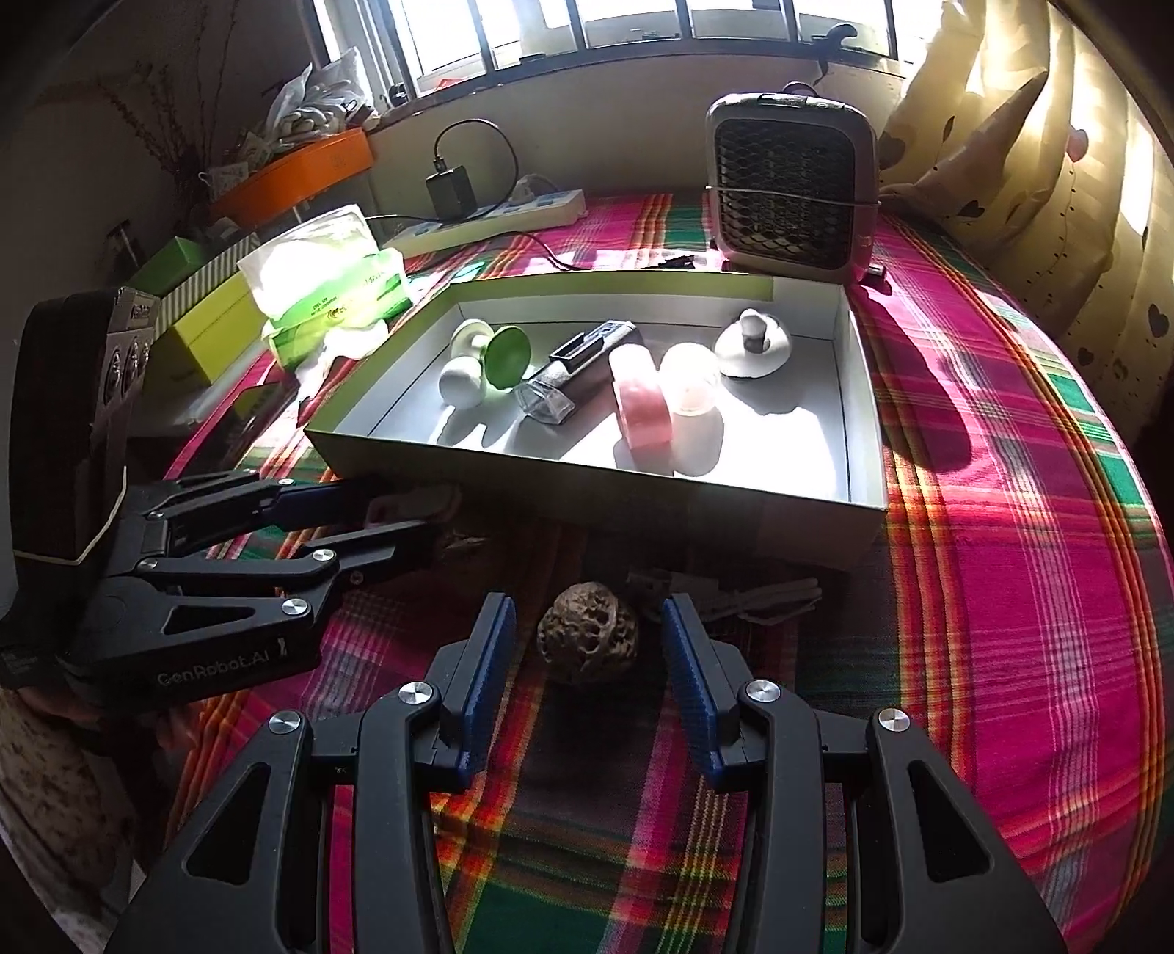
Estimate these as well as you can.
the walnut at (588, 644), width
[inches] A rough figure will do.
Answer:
1in
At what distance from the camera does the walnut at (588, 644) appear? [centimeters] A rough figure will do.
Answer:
12cm
